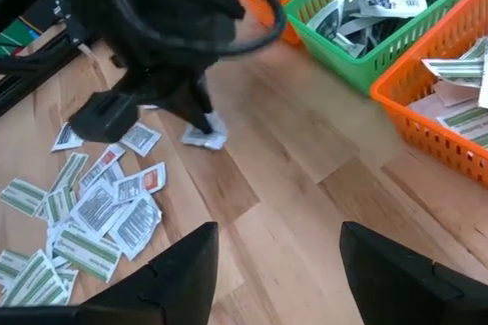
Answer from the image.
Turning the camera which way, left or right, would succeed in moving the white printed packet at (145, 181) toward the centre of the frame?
left

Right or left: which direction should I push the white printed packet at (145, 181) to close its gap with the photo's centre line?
right

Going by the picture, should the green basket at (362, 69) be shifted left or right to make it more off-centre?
right

